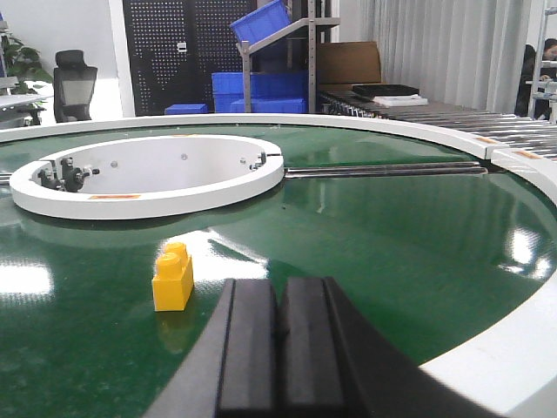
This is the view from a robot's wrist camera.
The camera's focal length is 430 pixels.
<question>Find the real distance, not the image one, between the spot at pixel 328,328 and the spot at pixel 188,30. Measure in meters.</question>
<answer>4.85m</answer>
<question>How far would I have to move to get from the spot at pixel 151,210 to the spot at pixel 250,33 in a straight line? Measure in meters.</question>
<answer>2.21m</answer>
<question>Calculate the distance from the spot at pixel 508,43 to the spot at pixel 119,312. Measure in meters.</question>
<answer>2.35m</answer>
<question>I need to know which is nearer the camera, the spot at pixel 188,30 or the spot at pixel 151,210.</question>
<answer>The spot at pixel 151,210</answer>
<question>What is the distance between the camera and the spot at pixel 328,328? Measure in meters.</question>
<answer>0.10m</answer>
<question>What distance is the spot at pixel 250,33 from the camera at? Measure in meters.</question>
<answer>2.67m</answer>
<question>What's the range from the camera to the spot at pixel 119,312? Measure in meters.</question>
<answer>0.46m</answer>
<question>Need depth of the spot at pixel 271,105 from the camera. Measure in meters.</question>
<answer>2.67m</answer>
